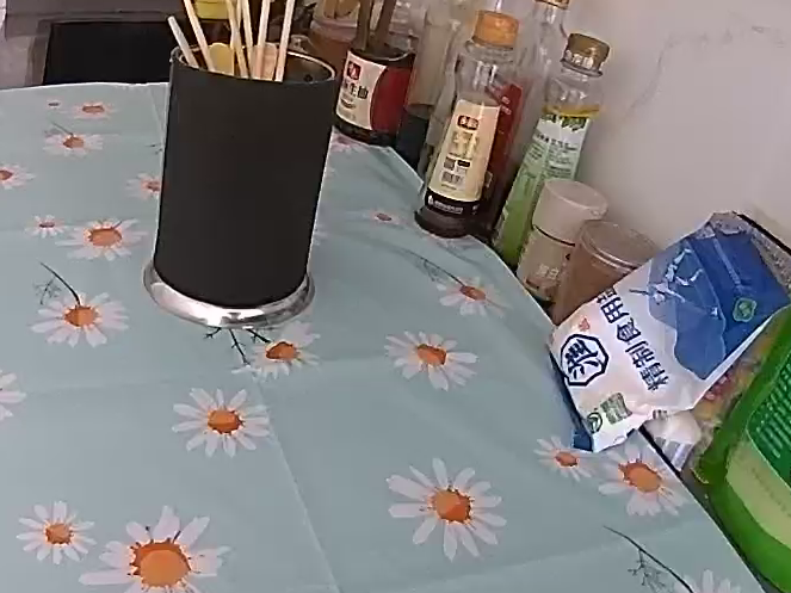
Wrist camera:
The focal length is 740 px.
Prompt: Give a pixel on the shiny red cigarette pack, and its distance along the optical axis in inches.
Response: I don't see any shiny red cigarette pack in this image.

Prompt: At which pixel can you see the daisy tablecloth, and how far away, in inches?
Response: <252, 517>, 14.2 inches

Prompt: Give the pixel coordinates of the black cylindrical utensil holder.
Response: <242, 179>

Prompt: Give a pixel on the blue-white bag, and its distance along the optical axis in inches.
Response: <681, 338>, 17.6 inches

